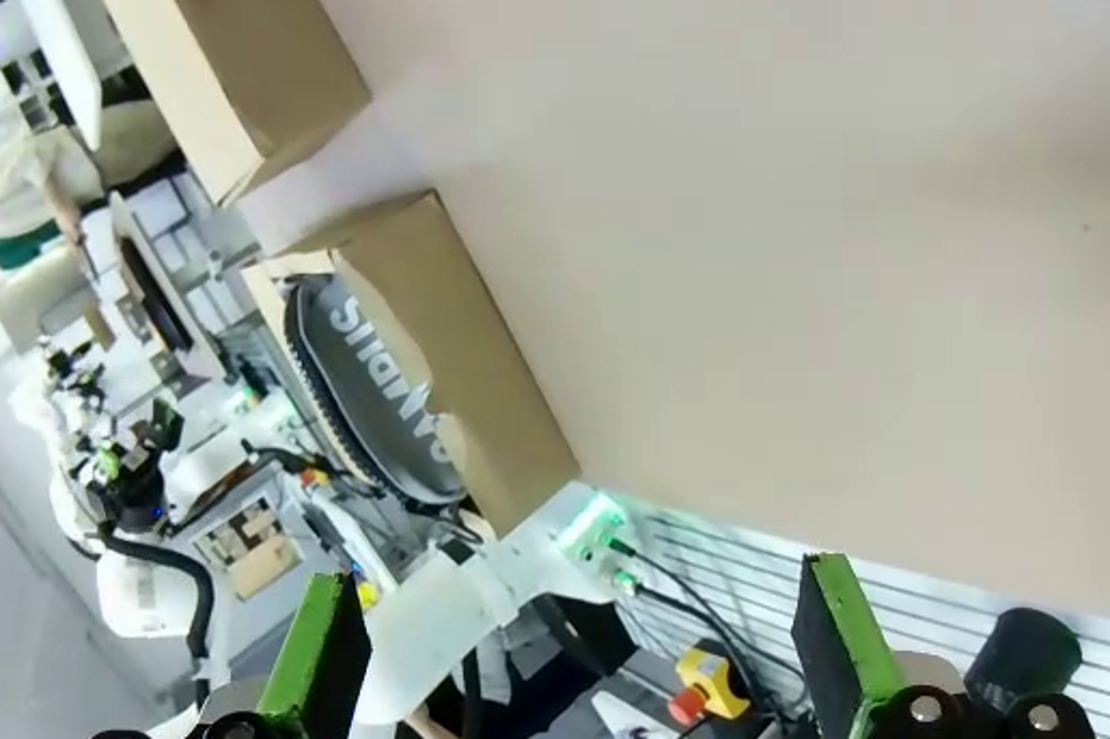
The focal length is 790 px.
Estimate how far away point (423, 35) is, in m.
0.40
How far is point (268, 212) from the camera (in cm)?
82.8
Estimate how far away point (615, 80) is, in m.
0.32
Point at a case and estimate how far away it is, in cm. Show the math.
Location: (380, 403)
Endpoints: (298, 275), (439, 514)
Apparent size = sqrt((439 - 298)^2 + (514 - 275)^2) = 277 px
Actual size ≈ 21.4 cm
Depth = focal length * actual size / apparent size = 790 * 21.4 / 277 = 61.0 cm
